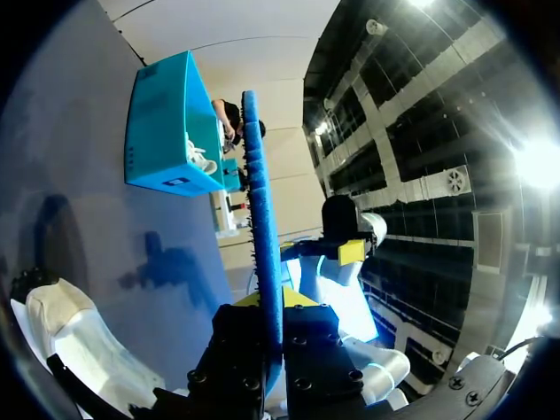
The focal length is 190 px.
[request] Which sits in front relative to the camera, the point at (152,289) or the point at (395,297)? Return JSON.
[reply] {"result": "point at (152,289)"}
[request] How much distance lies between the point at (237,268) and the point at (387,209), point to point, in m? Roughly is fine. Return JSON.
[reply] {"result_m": 4.6}
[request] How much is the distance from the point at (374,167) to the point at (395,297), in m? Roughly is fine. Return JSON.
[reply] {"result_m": 4.0}
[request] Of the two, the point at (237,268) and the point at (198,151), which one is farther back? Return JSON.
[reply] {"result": "point at (237,268)"}
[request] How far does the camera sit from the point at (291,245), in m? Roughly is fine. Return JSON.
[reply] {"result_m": 0.3}
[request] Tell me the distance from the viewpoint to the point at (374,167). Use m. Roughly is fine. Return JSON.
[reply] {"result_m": 4.9}
